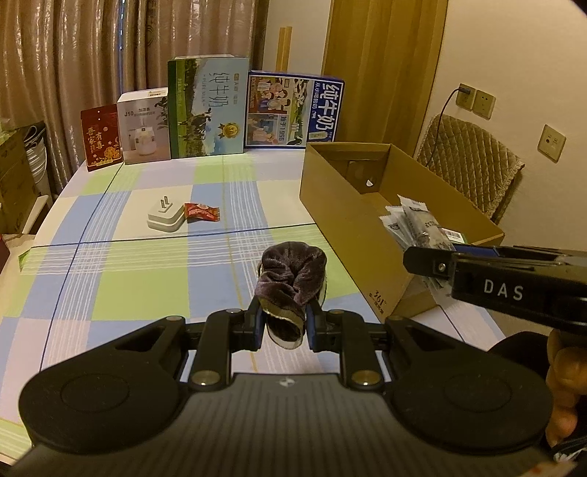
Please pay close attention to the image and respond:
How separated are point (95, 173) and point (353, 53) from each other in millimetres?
854

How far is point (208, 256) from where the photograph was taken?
0.425 meters

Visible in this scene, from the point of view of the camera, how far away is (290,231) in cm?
49.9

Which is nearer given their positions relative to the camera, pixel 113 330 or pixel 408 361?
pixel 408 361

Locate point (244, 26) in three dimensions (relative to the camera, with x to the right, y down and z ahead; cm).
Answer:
(-23.9, -115.3, 120.6)

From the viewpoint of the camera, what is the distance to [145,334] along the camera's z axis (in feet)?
0.260

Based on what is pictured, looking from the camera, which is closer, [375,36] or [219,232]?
[219,232]

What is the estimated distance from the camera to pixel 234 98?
2.072 ft

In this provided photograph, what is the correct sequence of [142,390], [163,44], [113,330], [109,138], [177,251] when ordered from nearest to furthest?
[142,390]
[113,330]
[177,251]
[109,138]
[163,44]

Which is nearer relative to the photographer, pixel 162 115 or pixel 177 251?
pixel 177 251

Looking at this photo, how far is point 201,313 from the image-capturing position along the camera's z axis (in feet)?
1.113

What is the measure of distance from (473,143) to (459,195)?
1.690 feet

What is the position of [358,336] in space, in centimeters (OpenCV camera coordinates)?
(2.3, 3.4, 8.3)

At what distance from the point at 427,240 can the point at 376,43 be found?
869mm

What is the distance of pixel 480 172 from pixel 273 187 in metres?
0.679

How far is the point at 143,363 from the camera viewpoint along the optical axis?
60 mm

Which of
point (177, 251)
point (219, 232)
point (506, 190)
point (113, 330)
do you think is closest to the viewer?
point (113, 330)

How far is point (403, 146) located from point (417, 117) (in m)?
0.144

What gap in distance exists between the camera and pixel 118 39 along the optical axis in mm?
980

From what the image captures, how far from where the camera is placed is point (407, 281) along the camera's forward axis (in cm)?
28.7

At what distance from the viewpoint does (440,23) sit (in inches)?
27.88

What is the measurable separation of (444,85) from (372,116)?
0.353m

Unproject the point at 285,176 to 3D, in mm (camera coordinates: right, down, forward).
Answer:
(-2, -136, 658)
